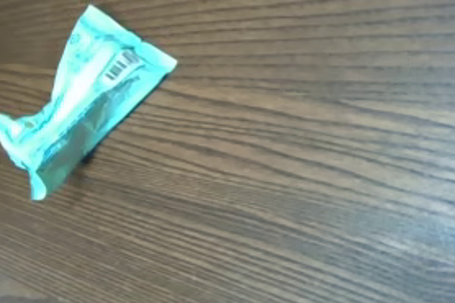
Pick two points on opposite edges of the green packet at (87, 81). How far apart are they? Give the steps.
Physical size ~ 12.1 cm
Opposite edges: (11, 159), (134, 34)
Apparent size = sqrt((134 - 11)**2 + (159 - 34)**2) = 175 px
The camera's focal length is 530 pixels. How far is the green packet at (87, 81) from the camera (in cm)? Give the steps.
Distance = focal length * physical size / apparent size = 530 * 12.1 / 175 = 36.6 cm
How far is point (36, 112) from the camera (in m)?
0.419
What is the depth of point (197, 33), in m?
0.348
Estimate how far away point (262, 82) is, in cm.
31.7
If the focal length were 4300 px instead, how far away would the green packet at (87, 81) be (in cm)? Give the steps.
Distance = focal length * physical size / apparent size = 4300 * 12.1 / 175 = 297.3 cm
